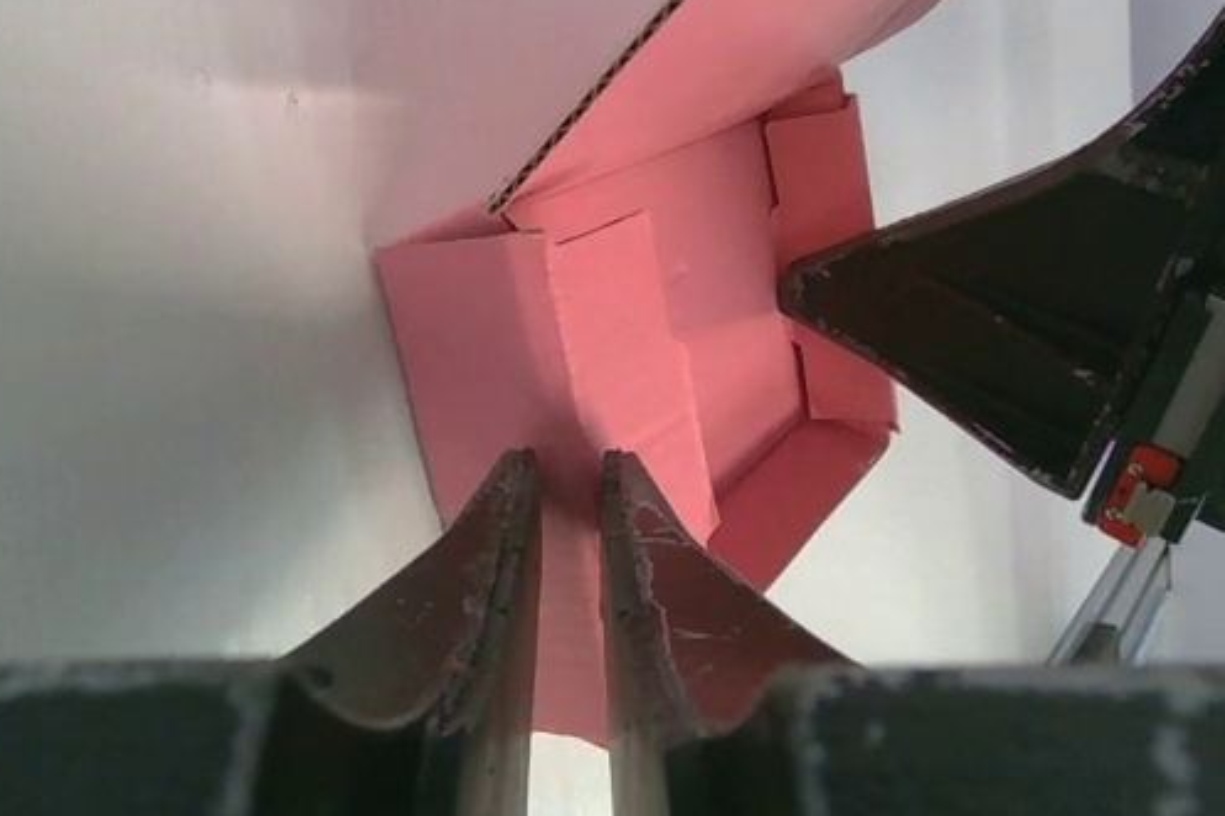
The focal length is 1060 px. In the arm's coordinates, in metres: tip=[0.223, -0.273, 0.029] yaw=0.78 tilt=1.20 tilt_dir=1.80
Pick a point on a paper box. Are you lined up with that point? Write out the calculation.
Paper box: pixel (592, 331)
Where the gripper would land if it went straight down: (439, 465)
Offset right in the image ≈ -0.003 m
Offset up in the image ≈ 0.020 m
Image right, in the arm's axes = (cos(yaw), sin(yaw)) = (cos(0.78), sin(0.78)) = (0.711, 0.703)
Image up, in the arm's axes = (-sin(yaw), cos(yaw)) = (-0.703, 0.711)
Move = offset right × image right + offset up × image up = -0.003 × (0.711, 0.703) + 0.020 × (-0.703, 0.711) = (-0.016, 0.012) m
Target = tip + move = (0.223, -0.273) + (-0.016, 0.012) = (0.207, -0.261) m
Length of the move = √((-0.016)² + 0.012²) = 0.02000 m
Lined up (within 0.02 m)? 0.02000 ≥ 0.02, so no
